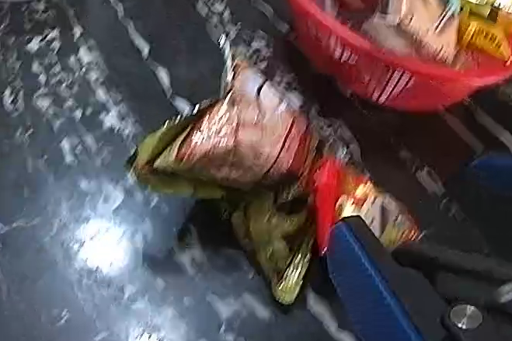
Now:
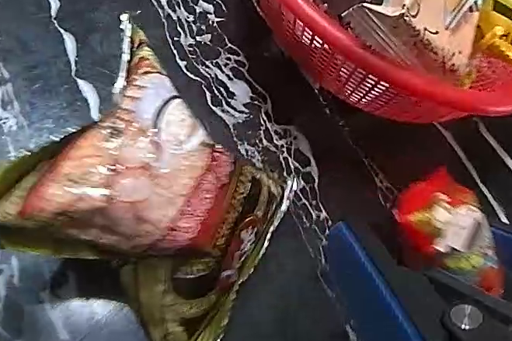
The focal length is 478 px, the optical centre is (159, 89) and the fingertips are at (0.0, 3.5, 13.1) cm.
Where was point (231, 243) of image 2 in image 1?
[310, 177]
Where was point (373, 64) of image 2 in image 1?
[385, 59]
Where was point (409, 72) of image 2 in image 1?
[411, 63]
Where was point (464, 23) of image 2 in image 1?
[447, 27]
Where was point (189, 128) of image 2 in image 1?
[277, 100]
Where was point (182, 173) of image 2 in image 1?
[279, 124]
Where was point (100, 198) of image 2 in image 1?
[230, 143]
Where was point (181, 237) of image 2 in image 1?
[282, 166]
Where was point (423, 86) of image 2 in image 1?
[422, 70]
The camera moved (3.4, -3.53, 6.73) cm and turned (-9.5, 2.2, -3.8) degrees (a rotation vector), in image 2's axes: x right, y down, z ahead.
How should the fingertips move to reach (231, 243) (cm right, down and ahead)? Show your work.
In image 1: (310, 177)
Lens distortion: small
With the camera's turn undone = (310, 177) rotated by (9.5, -2.2, 3.8) degrees = (284, 105)
Disparity in y = 105 - 243 = -138 px
Pixels from centre = 105 - 89 = 16 px
Depth = (focal length * move down - pixels from centre * move ahead) / disparity = (478 * (-3.53) - 16 * 6.73) / (-138) = (-1687.34 - 107.68) / (-138) = -1795.02 / (-138) = 13.0 cm
Right of the camera ≈ 2.1 cm
Down from the camera ≈ 4.4 cm
Offset = (right, down, depth) - fingertips = (2.1, 4.4, 13.0) - (0.0, 3.5, 13.1) = (2.1, 0.9, -0.1) cm
Between the fingers? maybe
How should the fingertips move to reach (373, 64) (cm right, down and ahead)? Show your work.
In image 1: (385, 59)
Lens distortion: large, but it has little effect on this depth
With the camera's turn undone = (385, 59) rotated by (9.5, -2.2, 3.8) degrees = (372, -6)
Disparity in y = -6 - 64 = -70 px
Pixels from centre = -6 - 89 = -95 px
Depth = (focal length * move down - pixels from centre * move ahead) / disparity = (478 * (-3.53) - (-95) * 6.73) / (-70) = (-1687.34 - (-639.35)) / (-70) = -1047.99 / (-70) = 15.0 cm
Right of the camera ≈ 7.2 cm
Down from the camera ≈ -0.8 cm
Offset = (right, down, depth) - fingertips = (7.2, -0.8, 15.0) - (0.0, 3.5, 13.1) = (7.2, -4.3, 1.9) cm
Between the fingers? no
